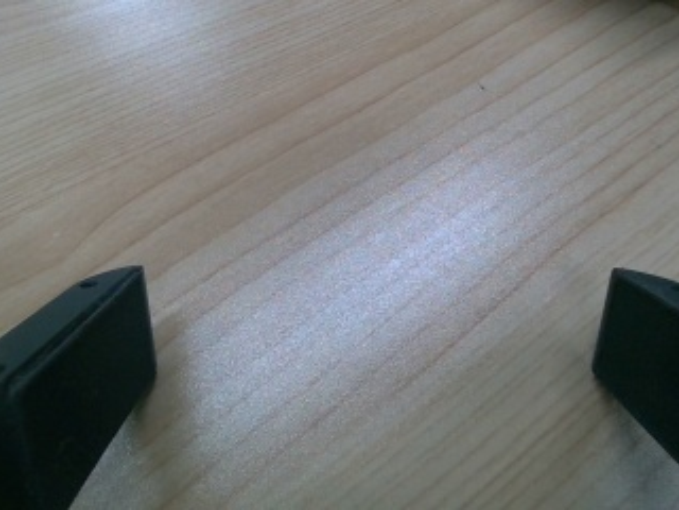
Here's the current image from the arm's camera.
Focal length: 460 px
Prompt: Please compute the straight-line distance between the spot at <194, 188> and the spot at <616, 302>. Measure in meters.
Response: 0.098

Prompt: Please verify whether the lens is less than 0.2 meters from the spot at <569, 224>.
Response: yes

Prompt: Which one is deeper in the image, the spot at <66, 355> or the spot at <332, 200>?
Response: spot at <332, 200>

Prompt: What is the depth value of the spot at <43, 94> in meters?
Response: 0.134

